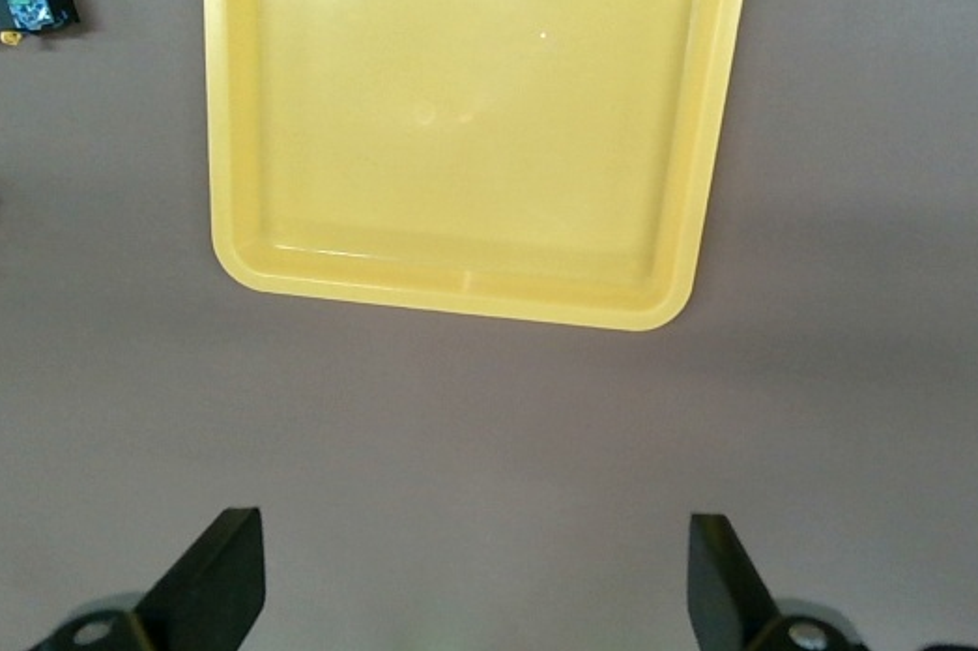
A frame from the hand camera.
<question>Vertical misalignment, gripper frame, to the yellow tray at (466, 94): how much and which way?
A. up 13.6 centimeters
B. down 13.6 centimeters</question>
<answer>A</answer>
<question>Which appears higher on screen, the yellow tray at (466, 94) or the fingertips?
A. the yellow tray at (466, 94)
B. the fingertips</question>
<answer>A</answer>
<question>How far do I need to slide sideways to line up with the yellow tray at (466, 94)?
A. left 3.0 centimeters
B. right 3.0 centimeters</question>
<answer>A</answer>
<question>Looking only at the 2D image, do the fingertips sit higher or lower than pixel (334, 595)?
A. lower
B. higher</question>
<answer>B</answer>
